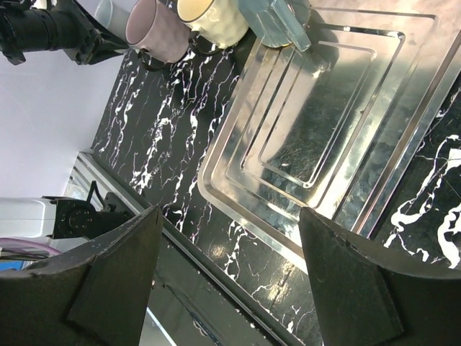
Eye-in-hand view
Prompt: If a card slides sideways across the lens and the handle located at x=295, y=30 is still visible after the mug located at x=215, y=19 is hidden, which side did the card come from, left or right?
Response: left

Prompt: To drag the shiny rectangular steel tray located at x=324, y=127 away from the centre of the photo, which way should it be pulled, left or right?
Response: right

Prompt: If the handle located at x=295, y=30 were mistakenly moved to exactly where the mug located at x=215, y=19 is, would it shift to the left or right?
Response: left

